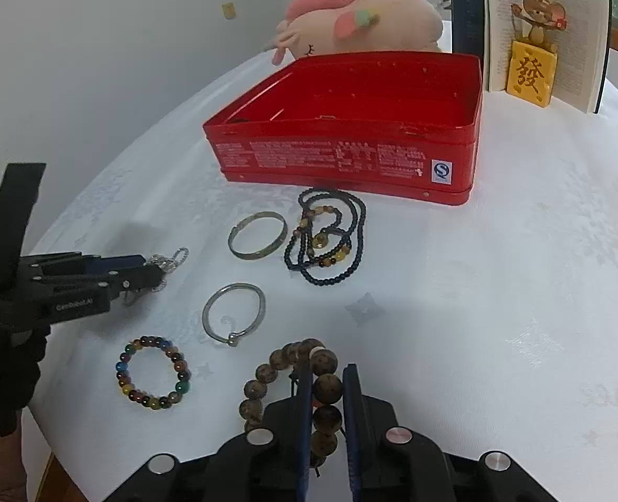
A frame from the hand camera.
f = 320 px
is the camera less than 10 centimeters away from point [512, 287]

No

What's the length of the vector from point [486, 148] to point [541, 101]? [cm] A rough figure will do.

20

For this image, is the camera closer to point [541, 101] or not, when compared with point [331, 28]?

Yes

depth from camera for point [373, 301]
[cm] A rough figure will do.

19

